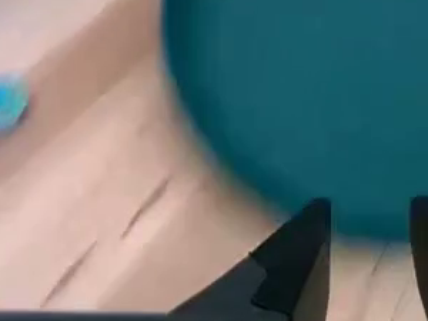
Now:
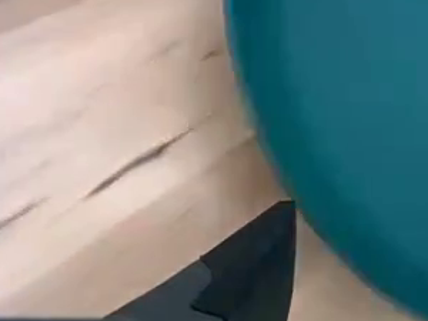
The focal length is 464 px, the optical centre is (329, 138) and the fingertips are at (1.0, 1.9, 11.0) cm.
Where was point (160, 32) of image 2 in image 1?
[136, 116]
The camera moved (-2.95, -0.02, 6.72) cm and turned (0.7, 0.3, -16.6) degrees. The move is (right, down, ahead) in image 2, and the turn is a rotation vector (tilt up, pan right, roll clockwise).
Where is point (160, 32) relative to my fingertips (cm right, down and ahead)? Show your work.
Match in image 1: (136, 116)
Lens distortion: small
With the camera's turn undone = (136, 116) rotated by (-0.7, -0.3, 16.6) degrees = (147, 67)
Disparity in y = 67 − 32 = 35 px
Pixels from centre = 67 − 138 = -71 px
Depth = (focal length × move down − pixels from centre × move ahead) / disparity = (464 × (-0.02) − (-71) × 6.72) / 35 = (-9.28 − (-477.12)) / 35 = 467.84 / 35 = 13.4 cm
Right of the camera = (x − centre x) × depth / focal length = (160 − 329) × 13.4 / 464 = -4.9 cm
Down from the camera = (y − centre y) × depth / focal length = (32 − 138) × 13.4 / 464 = -3.1 cm
Offset = (right, down, depth) − fingertips = (-4.9, -3.1, 13.4) − (1.0, 1.9, 11.0) = (-5.9, -5.0, 2.4) cm
If I closed now, would that point be between the fingertips? no
